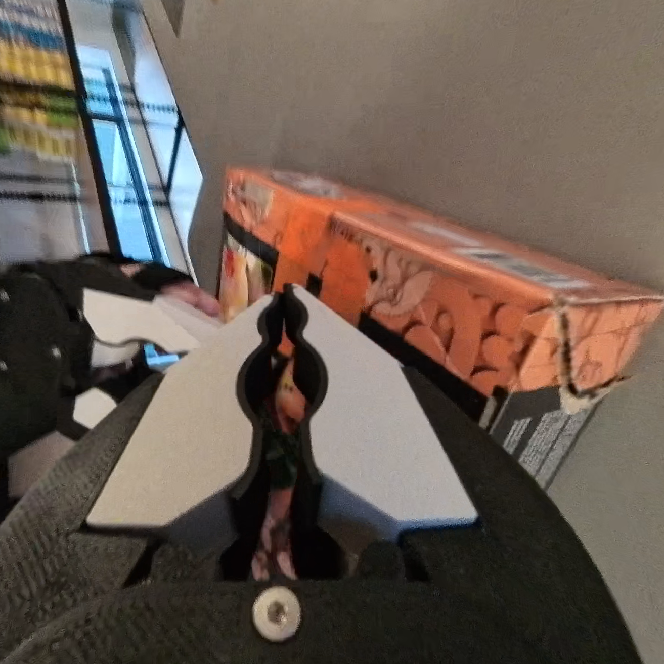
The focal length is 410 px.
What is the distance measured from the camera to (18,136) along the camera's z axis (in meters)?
2.175

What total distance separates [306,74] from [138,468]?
0.270 m

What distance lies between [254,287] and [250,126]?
191 millimetres

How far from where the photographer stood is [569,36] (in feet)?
0.480

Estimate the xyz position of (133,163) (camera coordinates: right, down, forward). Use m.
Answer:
(-1.472, -1.231, 2.808)

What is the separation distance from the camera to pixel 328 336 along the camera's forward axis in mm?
109

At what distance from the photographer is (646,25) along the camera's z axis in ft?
0.430

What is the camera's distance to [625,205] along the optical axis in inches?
5.51

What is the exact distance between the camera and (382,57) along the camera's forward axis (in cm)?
21.0

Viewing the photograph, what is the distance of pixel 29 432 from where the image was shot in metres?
0.335

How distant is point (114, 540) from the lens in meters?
0.059

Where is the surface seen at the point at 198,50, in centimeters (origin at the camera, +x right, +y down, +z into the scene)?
(-17.6, -36.1, 50.4)

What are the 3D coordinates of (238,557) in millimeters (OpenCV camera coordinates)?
(-54, 125, 220)

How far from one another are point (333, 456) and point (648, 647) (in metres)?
0.150

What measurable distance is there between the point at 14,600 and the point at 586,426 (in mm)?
165

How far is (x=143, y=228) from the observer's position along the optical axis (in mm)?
2627
